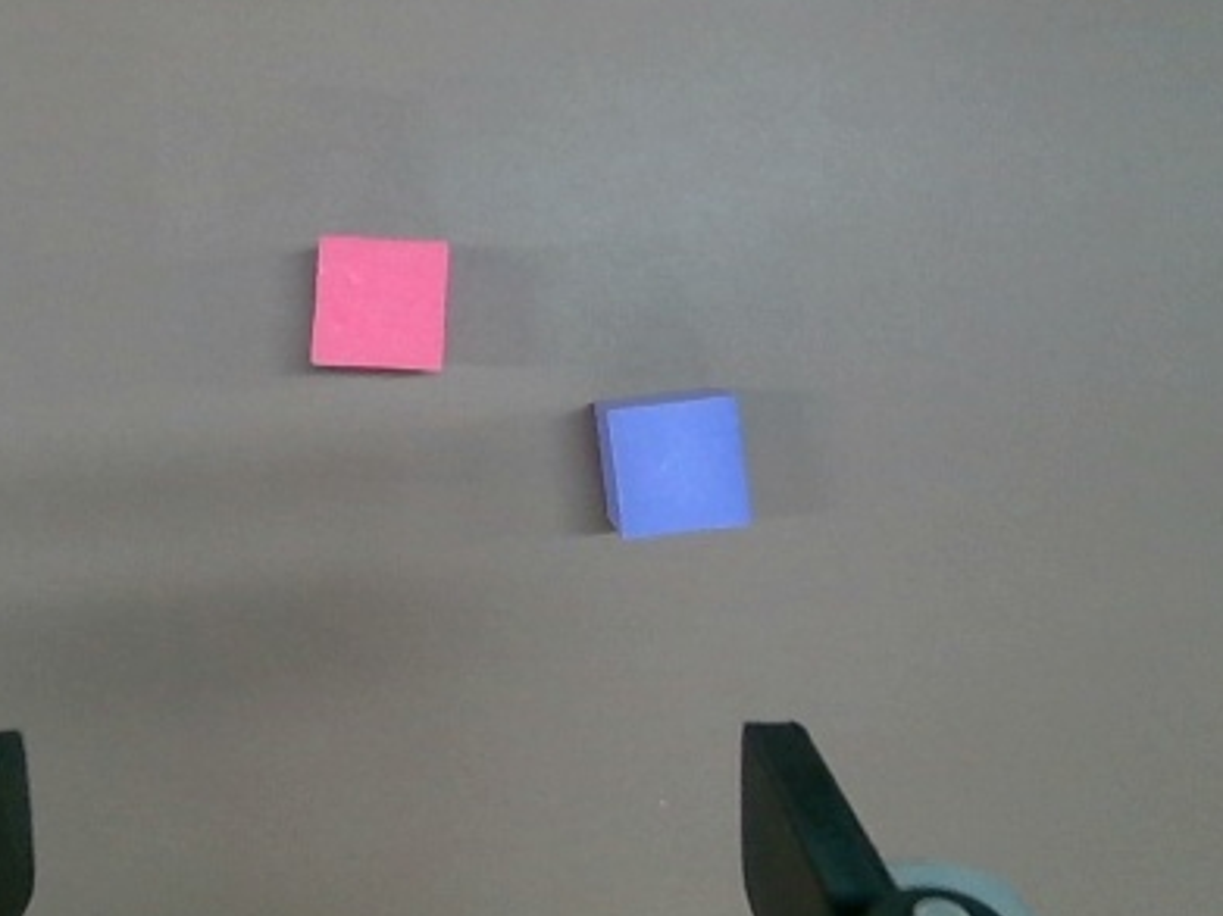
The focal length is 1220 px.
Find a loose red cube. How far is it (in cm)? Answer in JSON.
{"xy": [376, 307], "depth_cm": 55.0}
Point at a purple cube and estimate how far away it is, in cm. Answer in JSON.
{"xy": [670, 461], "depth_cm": 55.0}
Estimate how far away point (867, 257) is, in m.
0.610
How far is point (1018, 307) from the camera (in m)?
0.610
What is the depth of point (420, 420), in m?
0.609
